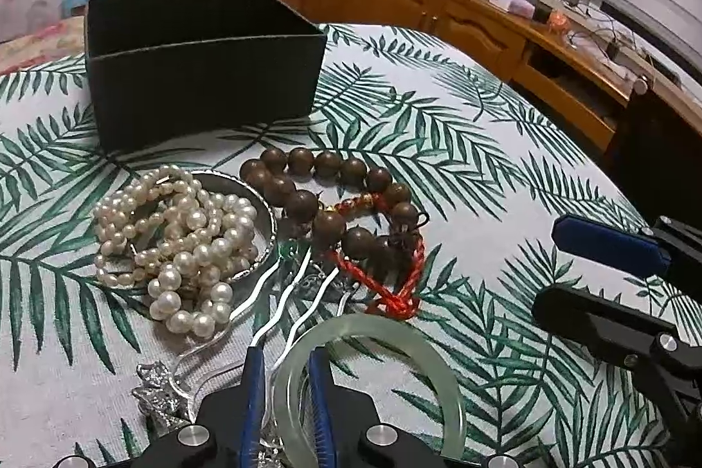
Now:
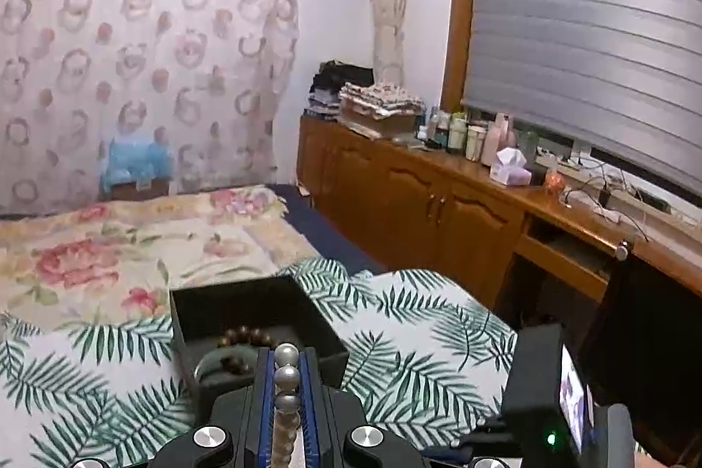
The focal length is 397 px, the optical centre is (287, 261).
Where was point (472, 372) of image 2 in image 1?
[490, 129]
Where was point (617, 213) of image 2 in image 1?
[625, 70]
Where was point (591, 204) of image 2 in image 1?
[597, 53]
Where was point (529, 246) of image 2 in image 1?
[530, 75]
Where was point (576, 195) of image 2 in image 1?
[582, 42]
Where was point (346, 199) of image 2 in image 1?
[328, 15]
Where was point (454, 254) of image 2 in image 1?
hidden
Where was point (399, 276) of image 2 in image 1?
[390, 30]
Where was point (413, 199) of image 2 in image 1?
[402, 15]
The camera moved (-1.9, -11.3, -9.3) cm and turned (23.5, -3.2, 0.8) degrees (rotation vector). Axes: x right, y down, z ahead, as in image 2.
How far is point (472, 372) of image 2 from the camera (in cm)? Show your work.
Match in image 1: (490, 129)
Lens distortion: too large to triangulate
Depth ≈ 38.3 cm
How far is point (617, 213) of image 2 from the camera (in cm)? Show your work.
Match in image 1: (625, 70)
Lens distortion: too large to triangulate
Depth ≈ 109.9 cm
